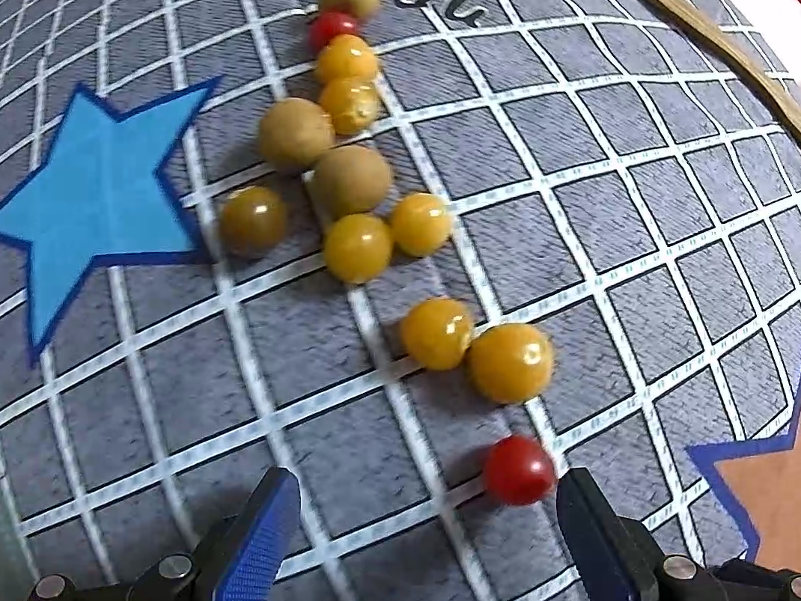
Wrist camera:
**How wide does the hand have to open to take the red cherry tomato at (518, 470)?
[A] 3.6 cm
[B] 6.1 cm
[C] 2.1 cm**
C

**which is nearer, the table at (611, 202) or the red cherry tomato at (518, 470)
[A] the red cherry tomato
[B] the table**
A

